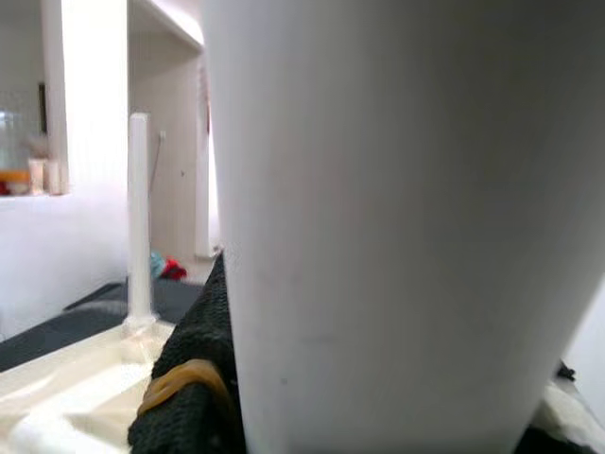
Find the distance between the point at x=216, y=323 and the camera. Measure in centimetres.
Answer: 7.6
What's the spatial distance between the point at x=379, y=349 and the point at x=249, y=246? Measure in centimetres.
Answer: 2.7
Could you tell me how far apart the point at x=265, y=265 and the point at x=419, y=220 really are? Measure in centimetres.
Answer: 2.5
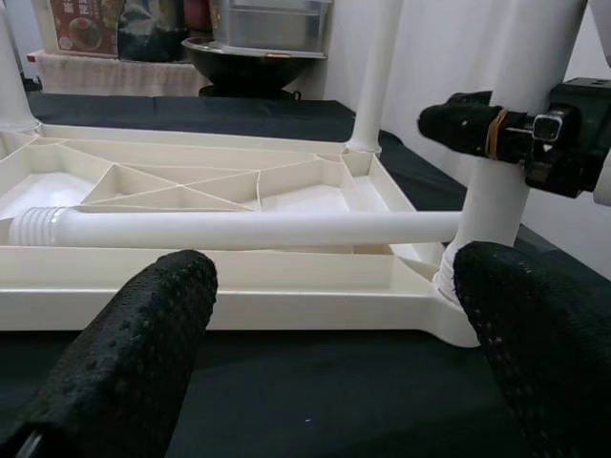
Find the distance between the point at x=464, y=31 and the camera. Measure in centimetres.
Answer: 54.5
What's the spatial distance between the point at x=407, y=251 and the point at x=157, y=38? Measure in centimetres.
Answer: 104.6
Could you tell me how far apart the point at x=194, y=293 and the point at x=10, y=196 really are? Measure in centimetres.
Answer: 39.1
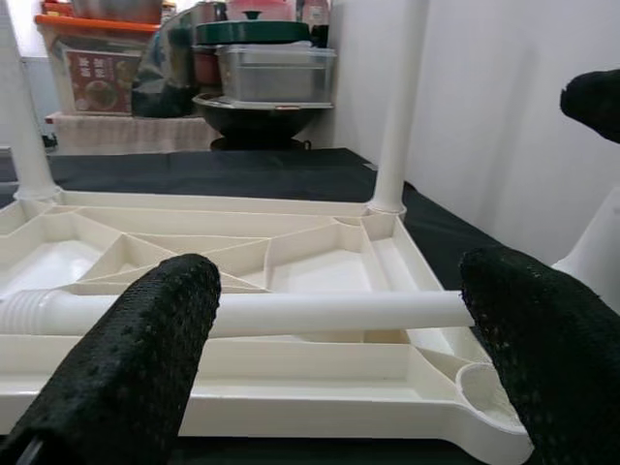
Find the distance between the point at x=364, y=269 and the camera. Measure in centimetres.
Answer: 41.1
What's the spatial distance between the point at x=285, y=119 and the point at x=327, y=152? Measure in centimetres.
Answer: 13.2
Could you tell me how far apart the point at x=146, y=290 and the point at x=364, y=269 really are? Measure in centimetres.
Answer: 34.7
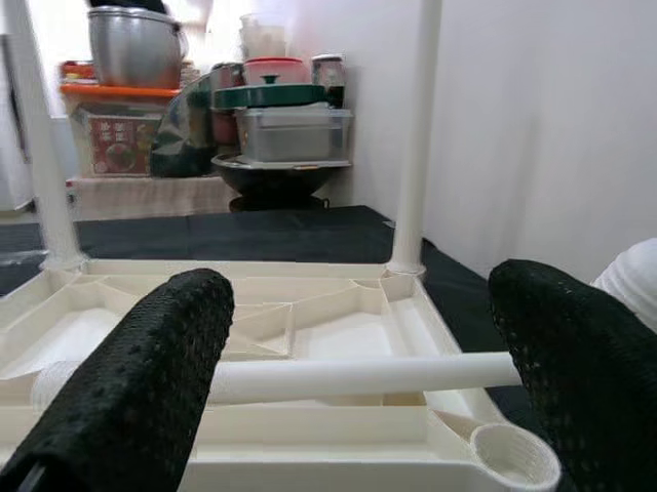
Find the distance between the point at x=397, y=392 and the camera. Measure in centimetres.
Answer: 27.7
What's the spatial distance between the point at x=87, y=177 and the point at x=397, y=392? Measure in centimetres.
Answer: 119.4
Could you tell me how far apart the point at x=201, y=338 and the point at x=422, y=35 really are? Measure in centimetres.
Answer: 43.4
